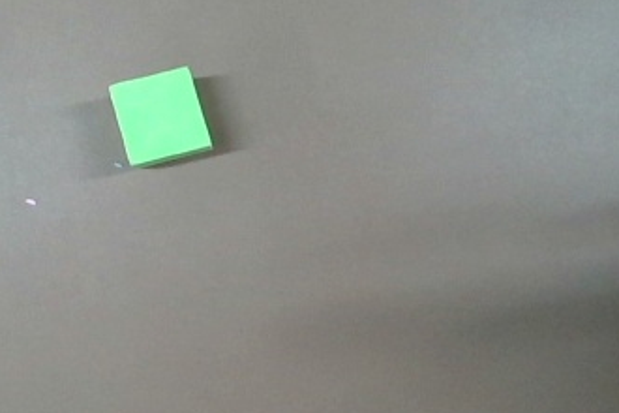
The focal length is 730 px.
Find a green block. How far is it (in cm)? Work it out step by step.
Pixel: (160, 117)
Endpoints: (149, 76), (171, 157)
Size in the image = √((171 - 149)² + (157 - 76)²) = 84 px
True size ≈ 6.0 cm
Depth = focal length × true size / size in the image = 730 × 6.0 / 84 = 52.1 cm
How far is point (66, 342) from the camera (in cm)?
59.3
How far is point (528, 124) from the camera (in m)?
0.577
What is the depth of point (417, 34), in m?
0.571
